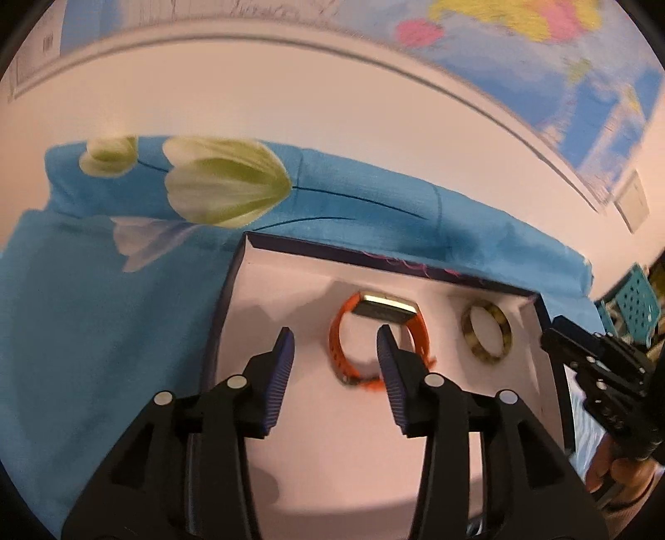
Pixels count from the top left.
which is deeper the point at (164, 246) or the point at (415, 420) the point at (164, 246)
I need to know: is the point at (326, 349) over 0.09 m from the camera? yes
How far is the point at (325, 94) from where the picture was taken? (in m) A rough figure will do. 0.17 m
Compute the norm of the vector from the point at (261, 90) to the point at (326, 349). (in m) A rough figure will do. 0.20 m
How distant is the point at (258, 312) from the point at (164, 246)? (in m) A rough figure will do. 0.09 m
